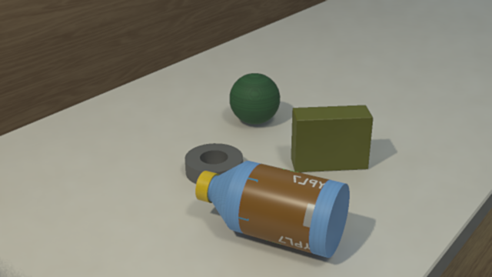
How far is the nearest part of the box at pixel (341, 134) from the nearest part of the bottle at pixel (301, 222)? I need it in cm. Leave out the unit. 8
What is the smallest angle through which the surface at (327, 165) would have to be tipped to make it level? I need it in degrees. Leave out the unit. 90
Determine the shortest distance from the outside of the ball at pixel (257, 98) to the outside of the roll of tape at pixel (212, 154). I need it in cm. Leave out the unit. 7
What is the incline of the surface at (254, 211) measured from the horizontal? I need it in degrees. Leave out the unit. 72
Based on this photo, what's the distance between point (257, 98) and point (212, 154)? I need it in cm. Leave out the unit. 10
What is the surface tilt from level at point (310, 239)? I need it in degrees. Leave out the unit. 86
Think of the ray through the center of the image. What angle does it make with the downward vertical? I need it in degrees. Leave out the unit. 62
